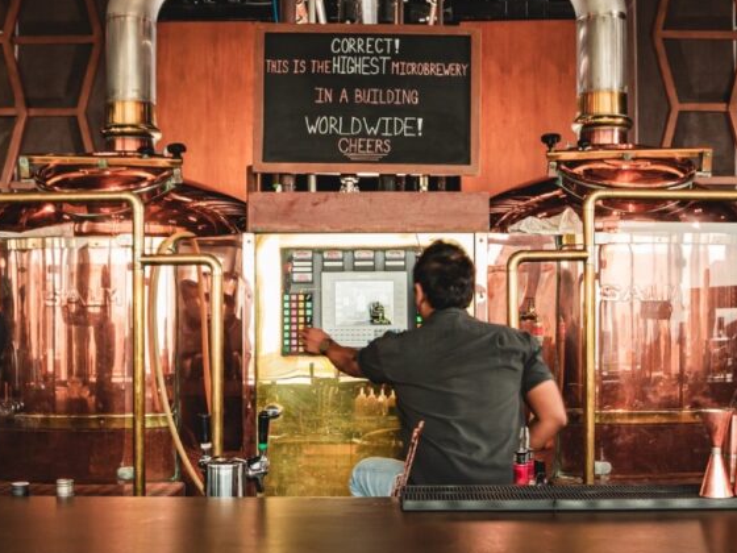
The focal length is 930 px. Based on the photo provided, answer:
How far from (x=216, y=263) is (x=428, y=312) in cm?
70

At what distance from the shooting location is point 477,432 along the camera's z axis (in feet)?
9.03

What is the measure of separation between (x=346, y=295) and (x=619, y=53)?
1769 mm

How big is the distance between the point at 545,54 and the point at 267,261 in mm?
4428

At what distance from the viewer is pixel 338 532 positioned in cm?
173

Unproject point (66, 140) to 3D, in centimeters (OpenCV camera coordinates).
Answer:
(-237, -107, 729)

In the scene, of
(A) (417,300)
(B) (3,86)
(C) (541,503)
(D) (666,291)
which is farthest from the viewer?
(B) (3,86)

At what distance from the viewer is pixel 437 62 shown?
3.59 meters

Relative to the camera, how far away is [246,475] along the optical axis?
3.01 m

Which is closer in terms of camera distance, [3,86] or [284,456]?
[284,456]

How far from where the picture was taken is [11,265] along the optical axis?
17.0 feet

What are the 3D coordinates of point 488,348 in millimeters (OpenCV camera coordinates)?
(360, 215, 2785)

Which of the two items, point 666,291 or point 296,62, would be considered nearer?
point 296,62

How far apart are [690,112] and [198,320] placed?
420 cm

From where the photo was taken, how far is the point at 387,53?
3559 mm

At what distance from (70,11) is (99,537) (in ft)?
21.3

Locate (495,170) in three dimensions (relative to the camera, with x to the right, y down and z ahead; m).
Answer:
(1.01, -0.85, 7.44)

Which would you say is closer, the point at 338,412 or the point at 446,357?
the point at 446,357

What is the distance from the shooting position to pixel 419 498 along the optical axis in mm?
1998

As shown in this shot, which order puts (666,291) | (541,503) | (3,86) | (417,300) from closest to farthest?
(541,503) → (417,300) → (666,291) → (3,86)

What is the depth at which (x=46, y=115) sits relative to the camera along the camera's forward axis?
23.8 ft

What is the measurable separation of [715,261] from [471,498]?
11.3 ft

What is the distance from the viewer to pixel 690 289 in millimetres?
4969
